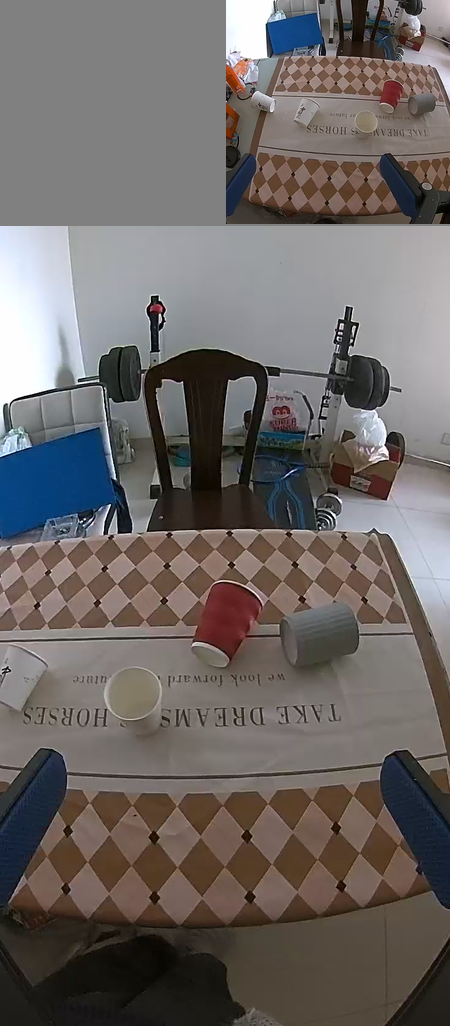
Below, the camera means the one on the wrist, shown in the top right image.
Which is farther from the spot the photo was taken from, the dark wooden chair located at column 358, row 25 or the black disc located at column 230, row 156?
I'd go with the dark wooden chair.
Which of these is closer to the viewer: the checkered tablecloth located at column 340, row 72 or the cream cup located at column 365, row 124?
The cream cup is nearer.
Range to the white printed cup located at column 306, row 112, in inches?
Around 20.5in.
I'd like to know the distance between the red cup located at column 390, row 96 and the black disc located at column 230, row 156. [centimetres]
Approximately 64.9cm.
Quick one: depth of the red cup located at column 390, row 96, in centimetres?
Close to 51.3cm.
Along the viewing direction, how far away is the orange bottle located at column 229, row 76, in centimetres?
Estimated at 55.1cm.
